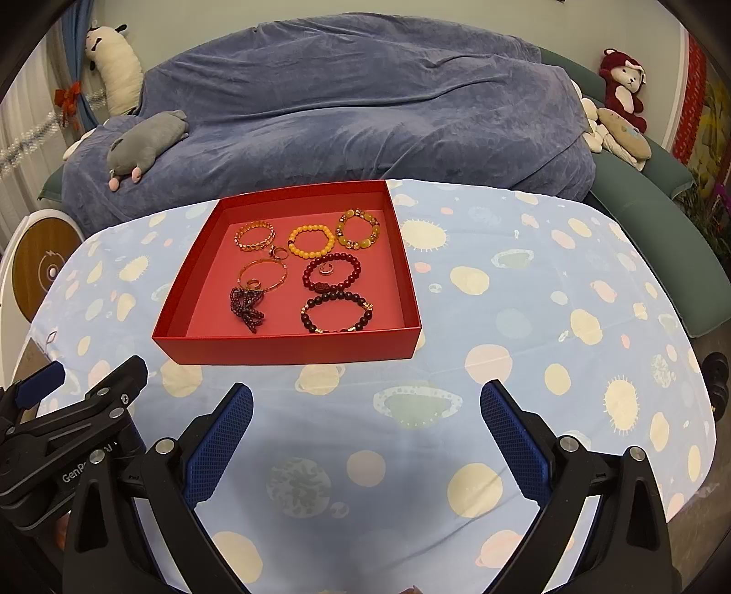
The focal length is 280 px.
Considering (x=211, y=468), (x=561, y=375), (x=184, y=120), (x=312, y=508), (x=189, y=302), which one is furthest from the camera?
(x=184, y=120)

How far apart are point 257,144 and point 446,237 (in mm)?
741

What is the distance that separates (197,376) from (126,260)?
0.31 m

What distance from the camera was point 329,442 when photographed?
0.676 feet

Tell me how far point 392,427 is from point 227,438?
0.514 feet

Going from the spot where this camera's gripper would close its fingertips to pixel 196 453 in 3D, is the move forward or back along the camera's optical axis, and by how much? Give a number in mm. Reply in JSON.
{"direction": "back", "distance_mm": 67}

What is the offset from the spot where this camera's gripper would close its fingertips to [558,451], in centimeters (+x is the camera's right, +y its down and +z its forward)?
(5.2, 0.3, -7.2)

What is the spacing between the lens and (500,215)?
15.56 inches

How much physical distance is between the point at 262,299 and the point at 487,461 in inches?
10.70

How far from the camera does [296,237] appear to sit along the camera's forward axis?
359 mm

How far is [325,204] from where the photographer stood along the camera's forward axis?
379mm

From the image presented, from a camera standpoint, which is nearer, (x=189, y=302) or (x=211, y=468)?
(x=211, y=468)

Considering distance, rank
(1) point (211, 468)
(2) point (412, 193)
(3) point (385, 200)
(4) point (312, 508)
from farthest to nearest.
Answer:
(2) point (412, 193), (3) point (385, 200), (4) point (312, 508), (1) point (211, 468)

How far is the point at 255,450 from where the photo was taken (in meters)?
0.20

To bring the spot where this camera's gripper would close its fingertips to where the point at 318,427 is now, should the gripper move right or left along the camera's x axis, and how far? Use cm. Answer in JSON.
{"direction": "left", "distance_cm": 4.0}

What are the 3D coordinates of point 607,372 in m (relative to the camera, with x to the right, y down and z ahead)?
(0.268, 0.072, 0.225)

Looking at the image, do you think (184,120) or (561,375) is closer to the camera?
(561,375)

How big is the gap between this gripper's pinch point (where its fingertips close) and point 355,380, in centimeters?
11.3

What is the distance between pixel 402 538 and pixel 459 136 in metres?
0.99

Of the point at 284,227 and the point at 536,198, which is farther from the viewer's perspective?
the point at 536,198

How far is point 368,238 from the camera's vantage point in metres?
0.34

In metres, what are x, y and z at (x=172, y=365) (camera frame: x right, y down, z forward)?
(-0.203, 0.061, 0.242)

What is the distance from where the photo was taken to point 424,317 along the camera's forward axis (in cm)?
27.8

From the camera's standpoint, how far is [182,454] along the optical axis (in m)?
0.06

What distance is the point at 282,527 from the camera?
0.525 ft

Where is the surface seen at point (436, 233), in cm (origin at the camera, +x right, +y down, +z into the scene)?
(9.2, -9.8, 36.1)

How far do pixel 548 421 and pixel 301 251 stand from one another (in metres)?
0.32
